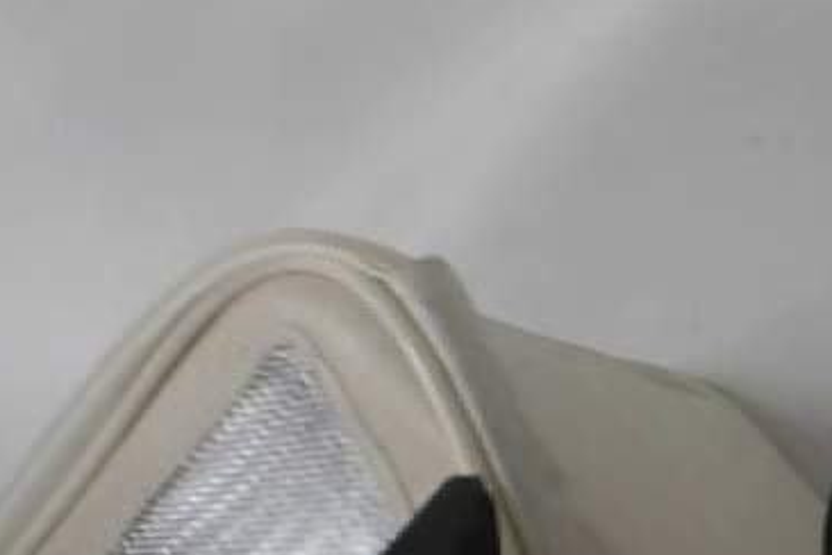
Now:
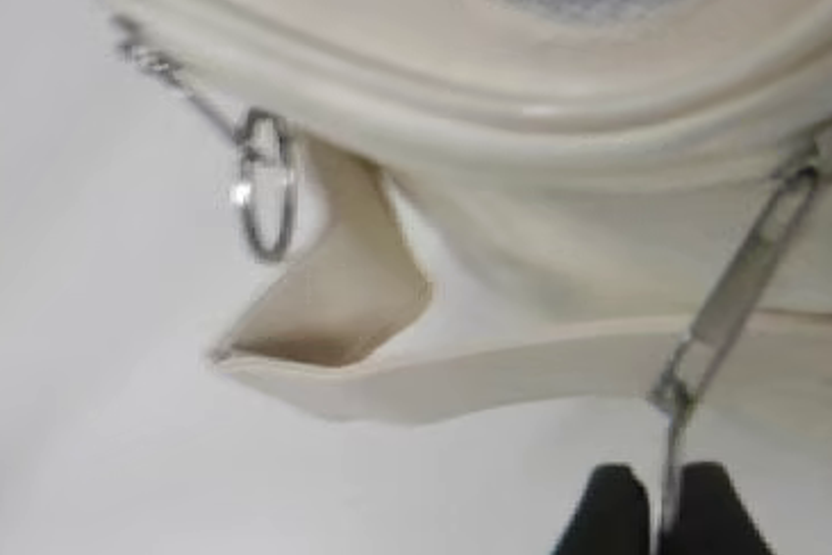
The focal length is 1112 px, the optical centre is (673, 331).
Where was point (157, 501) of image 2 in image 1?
out of view
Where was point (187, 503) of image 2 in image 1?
out of view
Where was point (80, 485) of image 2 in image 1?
out of view
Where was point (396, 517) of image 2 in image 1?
out of view
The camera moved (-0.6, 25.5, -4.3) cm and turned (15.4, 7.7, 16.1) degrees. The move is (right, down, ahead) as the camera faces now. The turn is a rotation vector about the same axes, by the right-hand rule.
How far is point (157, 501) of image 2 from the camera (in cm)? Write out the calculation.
In image 1: out of view, so can't triangulate
Depth ~ 25.5 cm
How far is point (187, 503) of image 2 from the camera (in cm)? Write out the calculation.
In image 1: out of view, so can't triangulate
Depth ~ 25.1 cm
